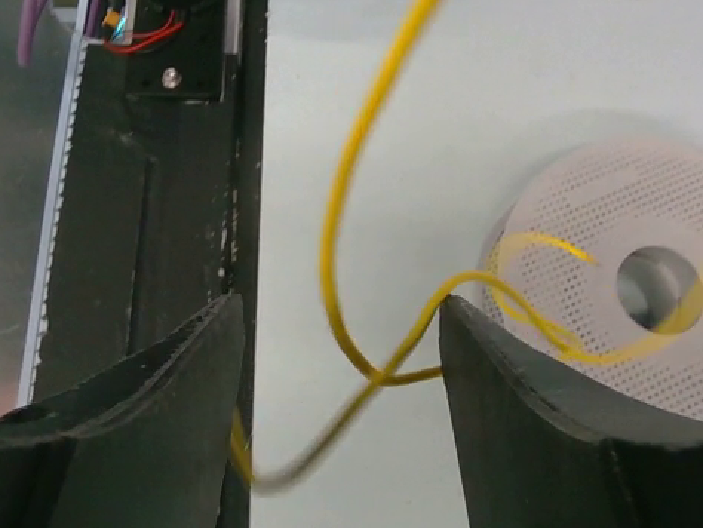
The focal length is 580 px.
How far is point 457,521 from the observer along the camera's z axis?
373mm

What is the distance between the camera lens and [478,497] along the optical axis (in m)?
0.110

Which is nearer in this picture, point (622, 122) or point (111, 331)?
point (111, 331)

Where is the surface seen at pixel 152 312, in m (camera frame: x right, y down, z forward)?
(-0.135, 0.032, 0.392)

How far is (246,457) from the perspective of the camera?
378mm

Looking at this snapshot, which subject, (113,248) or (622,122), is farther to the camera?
(622,122)

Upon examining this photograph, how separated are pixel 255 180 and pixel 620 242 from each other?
25.0 centimetres

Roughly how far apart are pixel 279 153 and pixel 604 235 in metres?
0.229

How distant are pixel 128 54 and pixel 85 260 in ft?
0.531

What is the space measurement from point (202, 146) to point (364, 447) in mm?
241

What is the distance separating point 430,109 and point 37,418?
40.6 centimetres

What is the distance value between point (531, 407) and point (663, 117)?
45.0cm

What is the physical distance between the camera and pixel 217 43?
43.6cm

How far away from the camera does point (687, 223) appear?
0.359 metres

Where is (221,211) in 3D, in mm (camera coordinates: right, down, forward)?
(-93, -38, 413)

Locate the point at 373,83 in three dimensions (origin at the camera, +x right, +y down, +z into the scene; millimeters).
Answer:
(17, -140, 444)

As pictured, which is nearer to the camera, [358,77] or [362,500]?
[362,500]

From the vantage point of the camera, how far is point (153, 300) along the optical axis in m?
0.394

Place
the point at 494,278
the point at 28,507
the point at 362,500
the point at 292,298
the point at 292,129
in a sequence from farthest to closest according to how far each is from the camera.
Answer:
1. the point at 292,129
2. the point at 292,298
3. the point at 362,500
4. the point at 494,278
5. the point at 28,507

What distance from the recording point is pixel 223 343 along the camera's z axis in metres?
0.126

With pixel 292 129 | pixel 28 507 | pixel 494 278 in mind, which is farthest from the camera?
pixel 292 129

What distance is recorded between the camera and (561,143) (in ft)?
1.440

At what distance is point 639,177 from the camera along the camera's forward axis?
0.364m
